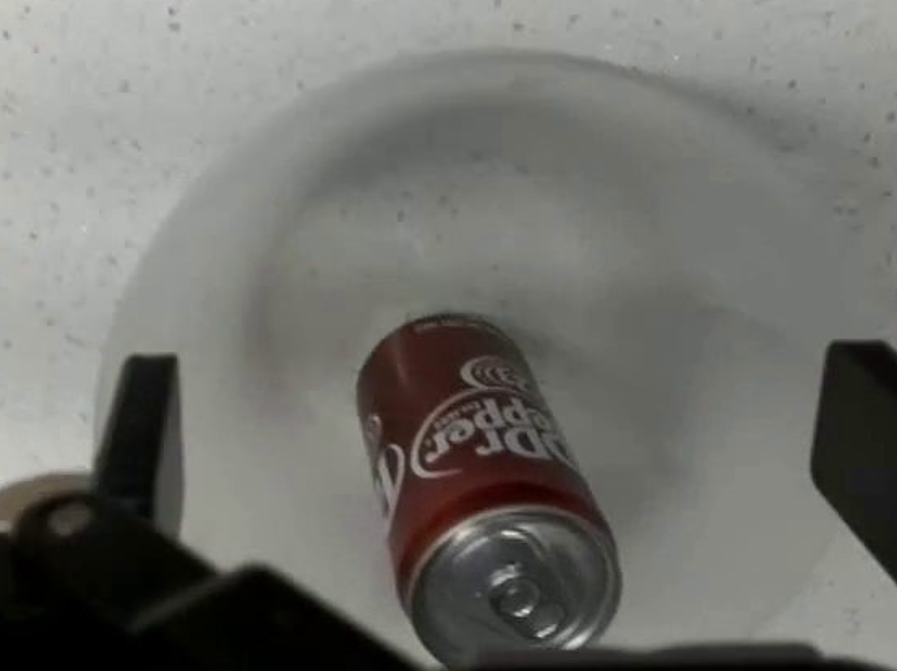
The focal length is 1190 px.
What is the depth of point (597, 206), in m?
0.370
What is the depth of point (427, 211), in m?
0.368
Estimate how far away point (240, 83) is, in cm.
35.0
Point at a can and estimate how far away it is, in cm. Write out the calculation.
Pixel: (469, 420)
Edge pixels: (383, 507), (578, 466)
Span in the image = √((578 − 383)² + (507 − 466)²) = 199 px
Actual span ≈ 5.0 cm
Depth = focal length × actual span ÷ span in the image = 1190 × 5.0 ÷ 199 = 29.9 cm
